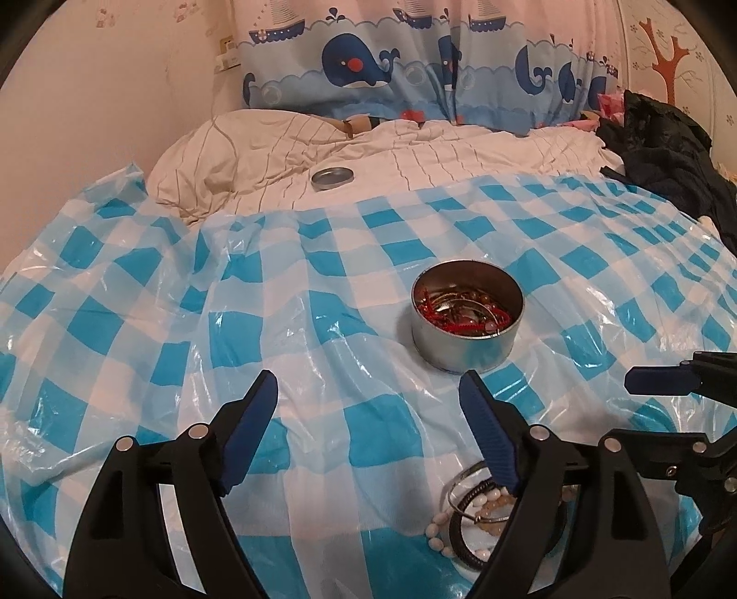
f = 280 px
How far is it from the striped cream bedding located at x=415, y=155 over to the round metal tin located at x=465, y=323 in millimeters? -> The striped cream bedding located at x=415, y=155 and the round metal tin located at x=465, y=323 sit about 574 mm from each other.
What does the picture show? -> Black gripper fingers reach over a blue and white checked plastic sheet holding a round metal tin and some bracelet-like loops, with cream bedding and a whale-patterned curtain behind.
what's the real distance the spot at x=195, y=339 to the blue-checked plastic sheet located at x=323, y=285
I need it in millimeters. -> The estimated distance from the blue-checked plastic sheet located at x=323, y=285 to the spot at x=195, y=339 is 133 mm.
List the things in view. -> There is a checked plastic sheet, an open metal tin with red items inside, a round metal lid, beaded and plain loops, striped cream bedding, a dark garment, a whale-patterned curtain and black gripper parts.
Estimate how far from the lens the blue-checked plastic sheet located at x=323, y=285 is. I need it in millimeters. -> The camera is separated from the blue-checked plastic sheet located at x=323, y=285 by 269 mm.
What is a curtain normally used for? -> It is used to cover a window, blocking light and giving privacy.
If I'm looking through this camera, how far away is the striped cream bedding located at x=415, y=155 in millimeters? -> The distance from the camera to the striped cream bedding located at x=415, y=155 comes out to 658 mm.
